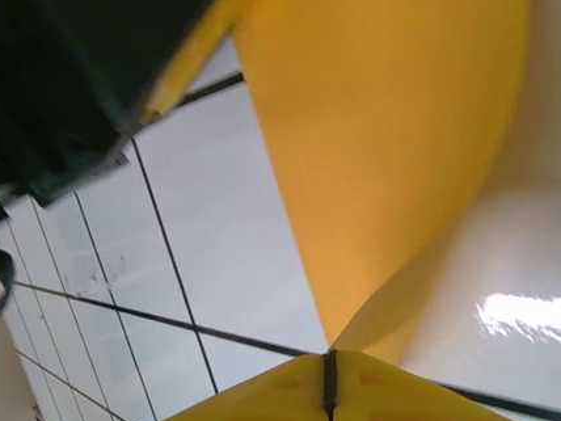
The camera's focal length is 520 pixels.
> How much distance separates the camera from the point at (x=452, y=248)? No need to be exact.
13 cm
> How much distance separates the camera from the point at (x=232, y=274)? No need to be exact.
21 cm
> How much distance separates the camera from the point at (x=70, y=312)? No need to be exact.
42 cm
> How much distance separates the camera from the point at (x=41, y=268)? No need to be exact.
44 cm
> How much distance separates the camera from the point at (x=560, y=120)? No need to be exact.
10 cm
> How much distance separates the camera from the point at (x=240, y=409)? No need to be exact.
7 cm
